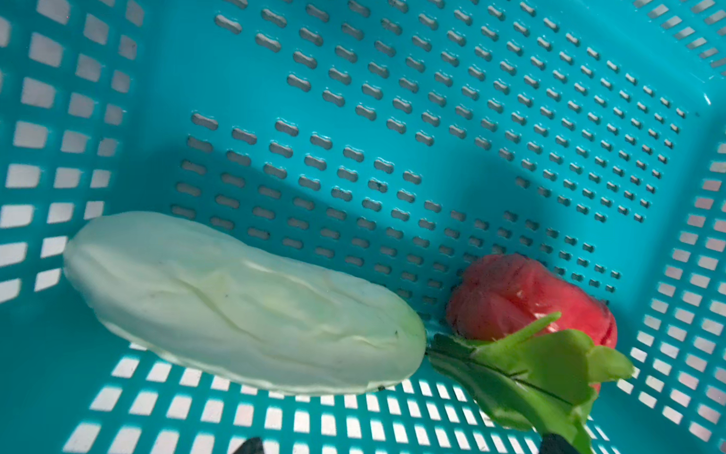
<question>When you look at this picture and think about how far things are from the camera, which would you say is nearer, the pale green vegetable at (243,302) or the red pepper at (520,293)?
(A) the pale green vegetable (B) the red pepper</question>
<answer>(A) the pale green vegetable</answer>
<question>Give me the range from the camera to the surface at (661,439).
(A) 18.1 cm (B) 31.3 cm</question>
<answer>(A) 18.1 cm</answer>
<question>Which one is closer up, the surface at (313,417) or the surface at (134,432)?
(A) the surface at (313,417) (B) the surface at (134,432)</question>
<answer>(B) the surface at (134,432)</answer>
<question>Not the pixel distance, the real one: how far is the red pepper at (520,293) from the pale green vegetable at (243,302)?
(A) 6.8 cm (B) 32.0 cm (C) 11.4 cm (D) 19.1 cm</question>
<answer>(C) 11.4 cm</answer>
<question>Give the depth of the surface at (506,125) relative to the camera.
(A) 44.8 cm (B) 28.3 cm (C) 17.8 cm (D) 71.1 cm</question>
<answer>(C) 17.8 cm</answer>
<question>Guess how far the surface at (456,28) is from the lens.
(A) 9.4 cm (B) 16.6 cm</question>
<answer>(B) 16.6 cm</answer>
